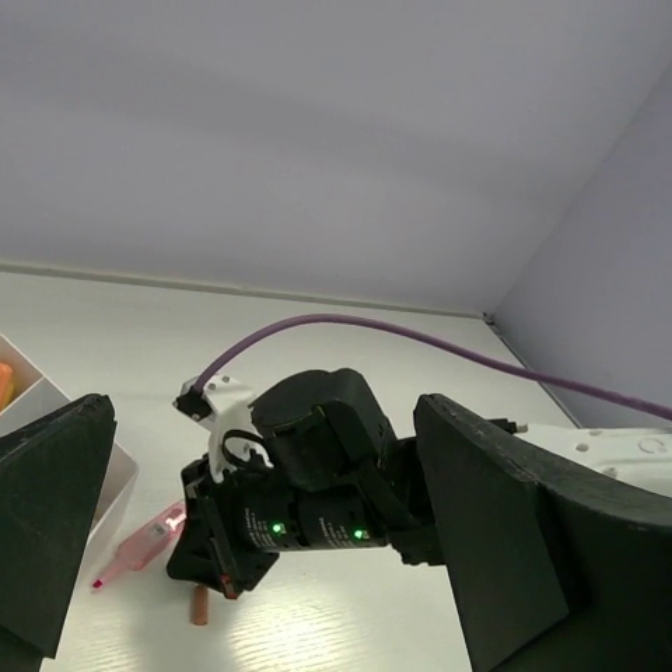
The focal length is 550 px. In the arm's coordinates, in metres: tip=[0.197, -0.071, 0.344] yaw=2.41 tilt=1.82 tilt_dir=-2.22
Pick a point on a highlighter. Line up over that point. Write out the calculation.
Highlighter: pixel (143, 543)
Going straight down, the gripper lands: below the picture
Error right in the picture ≈ -0.006 m
Error up in the picture ≈ 0.158 m
Picture right, in the arm's axes = (cos(yaw), sin(yaw)) = (cos(2.41), sin(2.41)) = (-0.744, 0.668)
Picture up, in the arm's axes = (-sin(yaw), cos(yaw)) = (-0.668, -0.744)
Move = error right * picture right + error up * picture up = -0.006 * (-0.744, 0.668) + 0.158 * (-0.668, -0.744) = (-0.101, -0.122) m
Goal = tip + move = (0.197, -0.071) + (-0.101, -0.122) = (0.096, -0.193) m
Distance to move = sqrt((-0.101)^2 + (-0.122)^2) = 0.158 m
Lined up before the move (within 0.02 m)? 0.158 >= 0.02, so no
